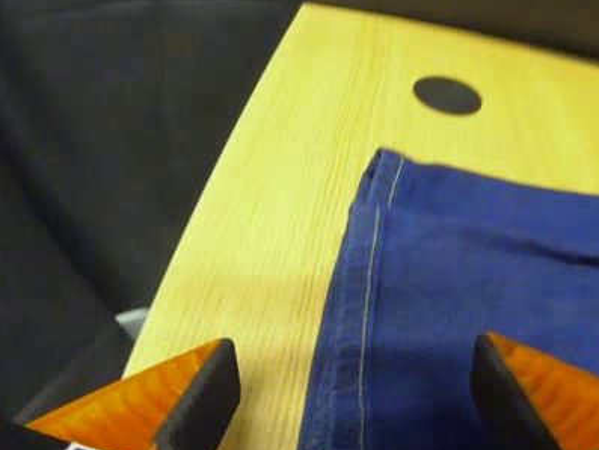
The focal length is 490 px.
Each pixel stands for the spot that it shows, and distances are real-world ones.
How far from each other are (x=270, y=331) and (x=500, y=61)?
0.337m

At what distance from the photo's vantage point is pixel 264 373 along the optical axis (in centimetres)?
20.7

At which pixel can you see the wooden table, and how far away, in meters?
(316, 203), 0.276 meters

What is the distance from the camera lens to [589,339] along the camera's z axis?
0.204 m

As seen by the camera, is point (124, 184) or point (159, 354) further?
point (124, 184)

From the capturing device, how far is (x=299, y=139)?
0.311m

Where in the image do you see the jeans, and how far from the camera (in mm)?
[587, 308], 216 mm

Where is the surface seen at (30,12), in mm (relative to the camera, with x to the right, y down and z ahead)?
(-288, -230, 399)

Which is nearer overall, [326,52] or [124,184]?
[326,52]

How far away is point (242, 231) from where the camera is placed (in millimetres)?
259

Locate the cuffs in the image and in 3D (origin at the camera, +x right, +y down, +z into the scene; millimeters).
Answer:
(346, 354), at (19, 65, 206)

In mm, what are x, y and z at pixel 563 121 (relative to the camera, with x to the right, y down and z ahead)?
(211, -89, 336)

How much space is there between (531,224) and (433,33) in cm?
25.1

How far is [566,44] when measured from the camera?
38.8 centimetres

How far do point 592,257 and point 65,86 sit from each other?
21.19 inches

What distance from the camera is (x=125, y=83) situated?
489 millimetres

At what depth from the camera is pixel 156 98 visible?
510 millimetres

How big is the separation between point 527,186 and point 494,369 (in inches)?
7.31

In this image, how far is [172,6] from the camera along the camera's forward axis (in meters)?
0.407
